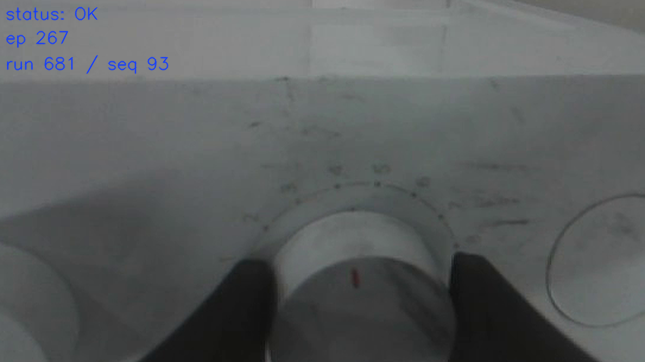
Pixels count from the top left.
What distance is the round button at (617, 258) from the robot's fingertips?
~65 millimeters.

